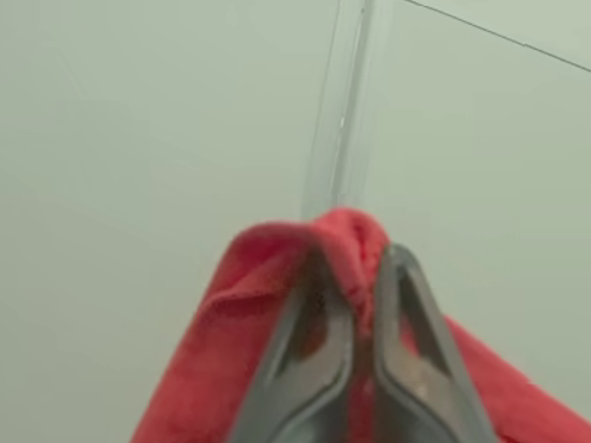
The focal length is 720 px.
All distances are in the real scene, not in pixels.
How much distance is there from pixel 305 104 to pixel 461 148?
7.56 inches

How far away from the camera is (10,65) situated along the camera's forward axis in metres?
0.672

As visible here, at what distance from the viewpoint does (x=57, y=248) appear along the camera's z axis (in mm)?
679

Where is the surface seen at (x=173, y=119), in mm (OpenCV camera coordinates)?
(-121, -103, 728)

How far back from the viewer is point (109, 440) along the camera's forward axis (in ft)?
2.251

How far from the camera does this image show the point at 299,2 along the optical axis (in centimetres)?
79.3

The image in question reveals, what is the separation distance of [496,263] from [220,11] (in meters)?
0.423

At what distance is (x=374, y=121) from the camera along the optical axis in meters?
0.788

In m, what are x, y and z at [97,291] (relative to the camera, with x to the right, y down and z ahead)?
(-0.187, 0.066, 0.690)

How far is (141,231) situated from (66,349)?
13.1cm

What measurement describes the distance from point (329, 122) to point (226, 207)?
0.476 ft

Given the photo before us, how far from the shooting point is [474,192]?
2.727 ft

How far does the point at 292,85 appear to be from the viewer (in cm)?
78.3

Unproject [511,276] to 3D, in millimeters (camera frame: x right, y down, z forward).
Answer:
(259, 65, 842)

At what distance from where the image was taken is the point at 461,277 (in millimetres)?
819

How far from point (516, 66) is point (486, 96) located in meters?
0.061

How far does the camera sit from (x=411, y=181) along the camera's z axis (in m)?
0.802
